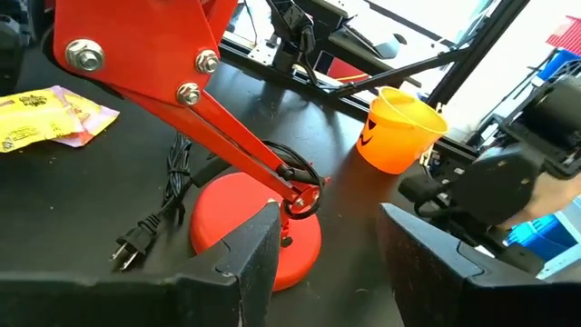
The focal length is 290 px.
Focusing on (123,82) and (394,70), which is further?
(394,70)

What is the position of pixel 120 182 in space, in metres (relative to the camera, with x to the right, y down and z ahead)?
(-0.188, 0.017, 0.317)

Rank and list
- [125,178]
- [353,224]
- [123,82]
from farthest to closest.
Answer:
[353,224], [125,178], [123,82]

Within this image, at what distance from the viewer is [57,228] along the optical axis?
0.257 m

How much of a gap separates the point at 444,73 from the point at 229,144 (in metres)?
0.658

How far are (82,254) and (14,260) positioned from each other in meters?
0.043

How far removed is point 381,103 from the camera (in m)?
0.506

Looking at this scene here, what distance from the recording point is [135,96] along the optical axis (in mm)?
101

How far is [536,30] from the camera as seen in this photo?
2.564 meters

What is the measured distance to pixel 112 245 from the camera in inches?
10.41

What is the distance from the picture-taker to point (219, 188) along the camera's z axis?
329 mm

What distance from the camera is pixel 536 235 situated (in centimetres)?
208.4

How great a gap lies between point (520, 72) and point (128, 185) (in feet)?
11.846

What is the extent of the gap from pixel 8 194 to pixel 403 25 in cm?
342.9

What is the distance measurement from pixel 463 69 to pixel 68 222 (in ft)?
2.386

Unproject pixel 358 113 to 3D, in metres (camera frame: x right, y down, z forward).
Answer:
(0.156, -0.128, 0.705)

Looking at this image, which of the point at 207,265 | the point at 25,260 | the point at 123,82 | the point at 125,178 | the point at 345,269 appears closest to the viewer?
the point at 207,265

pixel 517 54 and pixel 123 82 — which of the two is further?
pixel 517 54

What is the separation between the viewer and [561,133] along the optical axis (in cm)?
24.0

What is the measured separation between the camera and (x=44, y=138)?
306 millimetres

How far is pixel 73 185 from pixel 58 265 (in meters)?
0.088

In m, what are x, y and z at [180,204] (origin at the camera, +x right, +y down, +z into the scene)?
(-0.123, 0.042, 0.320)

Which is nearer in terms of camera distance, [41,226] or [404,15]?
[41,226]
